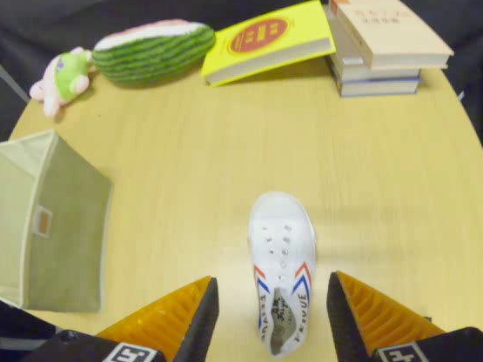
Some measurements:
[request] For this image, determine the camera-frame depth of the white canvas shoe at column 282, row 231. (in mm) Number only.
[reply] 336
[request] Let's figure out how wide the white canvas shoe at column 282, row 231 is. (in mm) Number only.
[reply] 69
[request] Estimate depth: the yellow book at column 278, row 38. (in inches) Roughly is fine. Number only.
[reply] 19
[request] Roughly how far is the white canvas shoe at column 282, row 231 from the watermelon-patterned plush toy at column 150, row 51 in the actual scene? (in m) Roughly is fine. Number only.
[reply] 0.47
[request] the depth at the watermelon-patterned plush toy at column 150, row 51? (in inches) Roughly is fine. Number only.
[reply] 19
